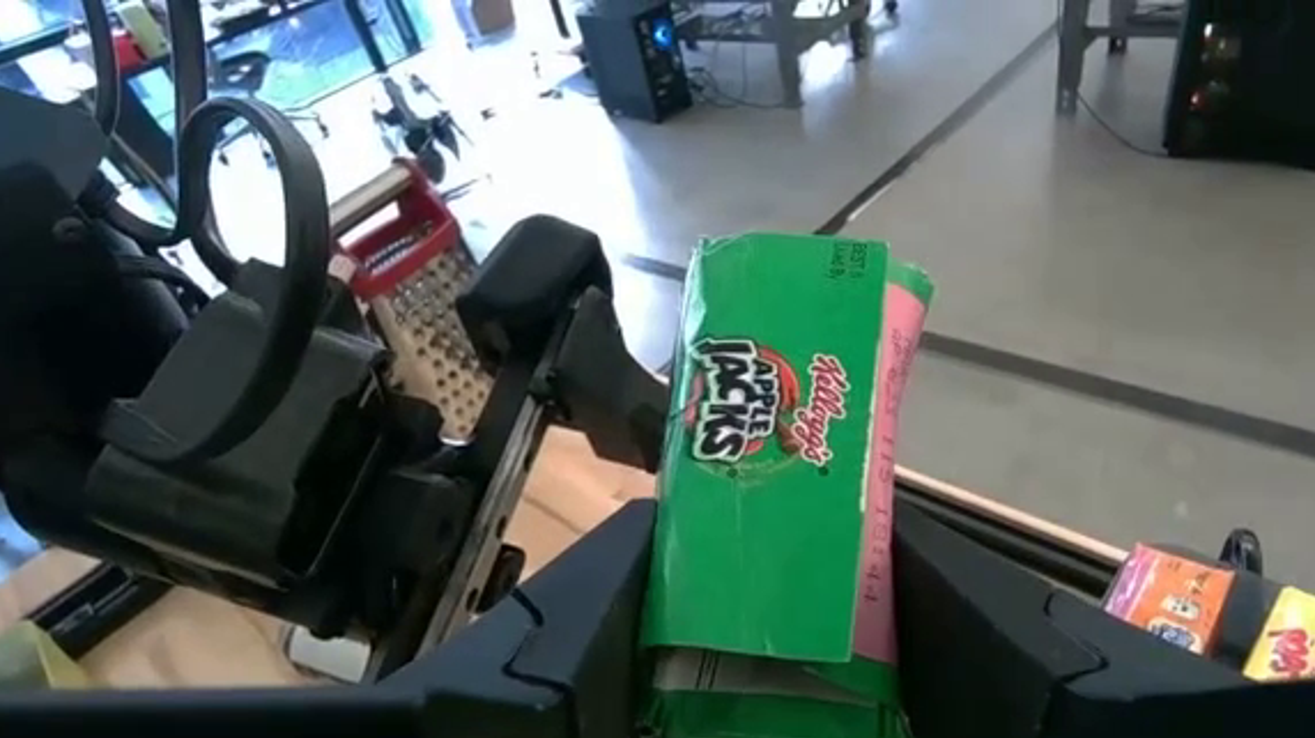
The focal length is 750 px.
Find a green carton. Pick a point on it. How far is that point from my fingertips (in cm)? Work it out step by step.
Where the fingertips would meet: at (776, 535), depth ≈ 10.9 cm
Green carton: at (771, 713), depth ≈ 8.0 cm
Ahead = object depth - fingertip depth = 8.0 - 10.9 = -2.9 cm
Right of the fingertips ≈ -0.3 cm
Down from the fingertips ≈ 1.4 cm
Distance = sqrt(ahead^2 + right^2 + down^2) = sqrt((-2.9)^2 + (-0.3)^2 + 1.4^2) = 3.2 cm
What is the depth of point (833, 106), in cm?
324.4
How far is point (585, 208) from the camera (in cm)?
305.9
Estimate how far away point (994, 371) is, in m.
1.85
